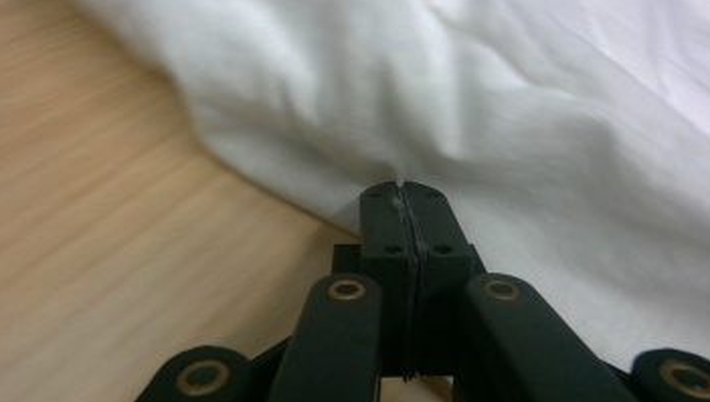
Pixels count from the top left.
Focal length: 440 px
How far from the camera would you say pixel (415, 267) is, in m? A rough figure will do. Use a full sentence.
Measured from the camera, pixel (415, 267) is 0.08 metres away.

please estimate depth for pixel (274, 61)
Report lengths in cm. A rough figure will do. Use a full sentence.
Looking through the camera, pixel (274, 61) is about 11 centimetres away.

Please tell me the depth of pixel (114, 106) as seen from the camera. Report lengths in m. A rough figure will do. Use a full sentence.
The camera sees pixel (114, 106) at a depth of 0.13 metres.

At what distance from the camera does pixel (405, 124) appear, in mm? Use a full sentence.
Pixel (405, 124) is at a depth of 116 millimetres.

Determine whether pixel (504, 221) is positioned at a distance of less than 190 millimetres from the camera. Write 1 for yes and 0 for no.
1

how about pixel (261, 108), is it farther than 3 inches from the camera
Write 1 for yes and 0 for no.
1

